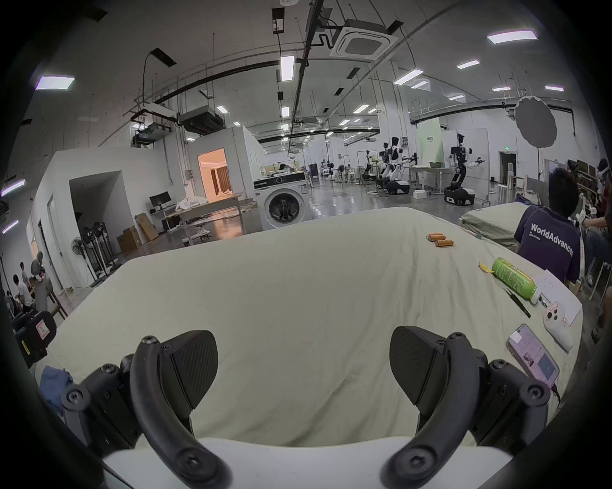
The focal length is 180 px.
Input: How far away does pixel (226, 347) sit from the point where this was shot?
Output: about 304 mm
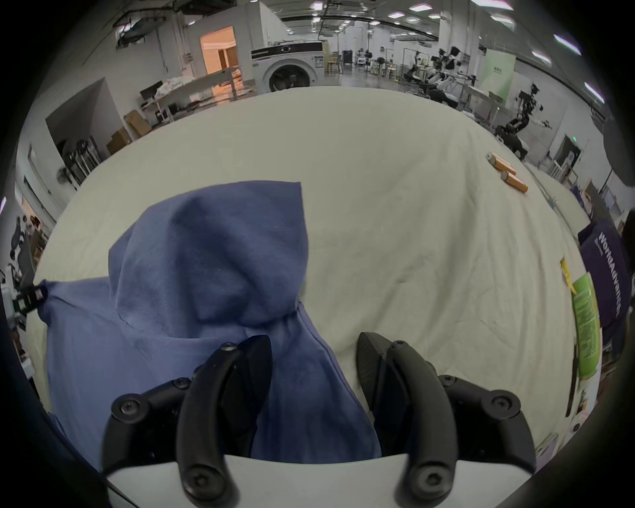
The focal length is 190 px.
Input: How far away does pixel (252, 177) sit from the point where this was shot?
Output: about 191 mm
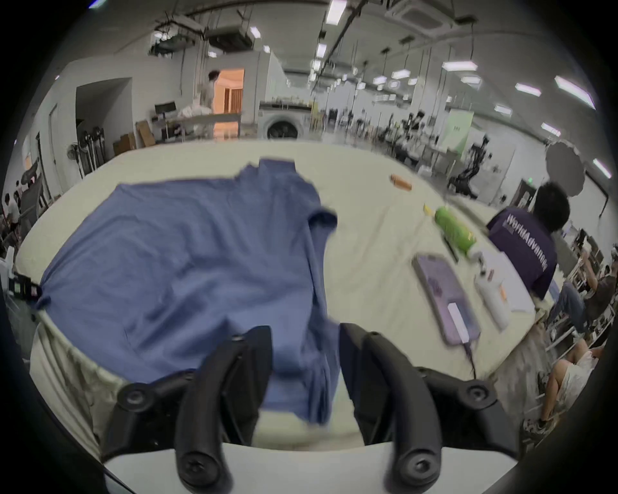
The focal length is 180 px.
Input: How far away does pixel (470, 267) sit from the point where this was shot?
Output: about 294 mm
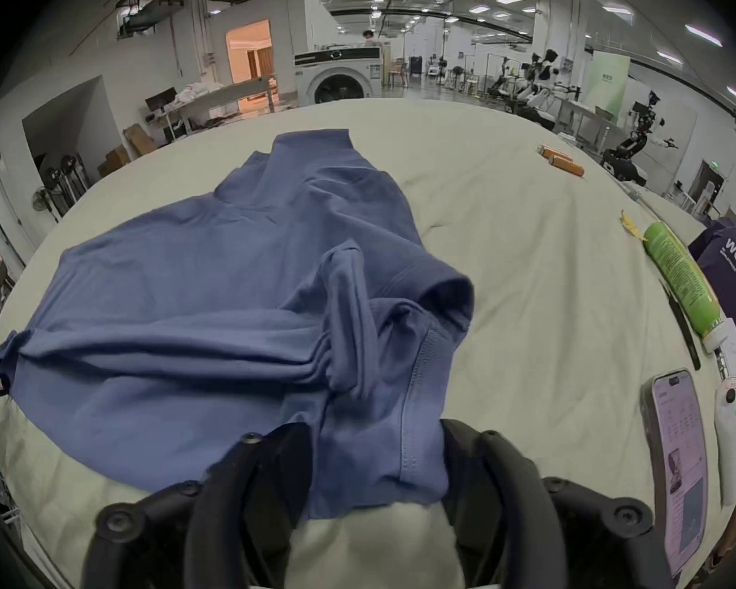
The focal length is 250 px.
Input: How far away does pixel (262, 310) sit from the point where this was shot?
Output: about 125 mm
